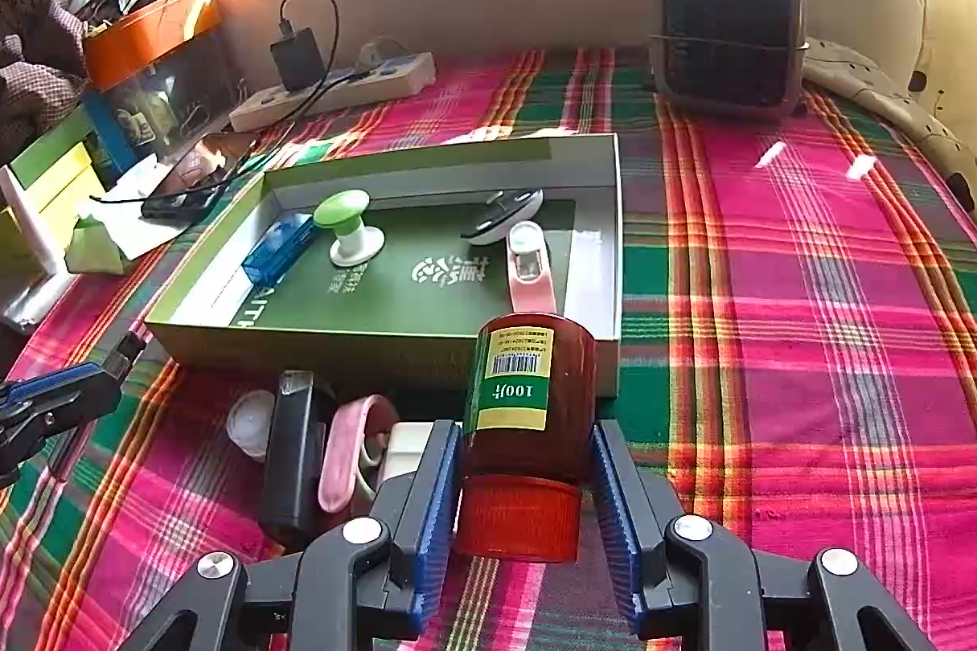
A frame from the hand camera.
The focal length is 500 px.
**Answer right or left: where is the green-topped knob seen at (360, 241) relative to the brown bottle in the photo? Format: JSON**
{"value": "left"}

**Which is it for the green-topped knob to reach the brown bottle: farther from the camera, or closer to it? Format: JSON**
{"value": "closer"}

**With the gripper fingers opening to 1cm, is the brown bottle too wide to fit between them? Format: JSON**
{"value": true}

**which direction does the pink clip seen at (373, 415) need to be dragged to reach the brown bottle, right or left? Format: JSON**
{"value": "right"}

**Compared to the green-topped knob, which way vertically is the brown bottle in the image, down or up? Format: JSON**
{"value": "down"}

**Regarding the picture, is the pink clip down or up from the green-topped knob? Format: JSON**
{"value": "down"}

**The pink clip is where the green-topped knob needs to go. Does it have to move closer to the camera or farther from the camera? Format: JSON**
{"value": "closer"}

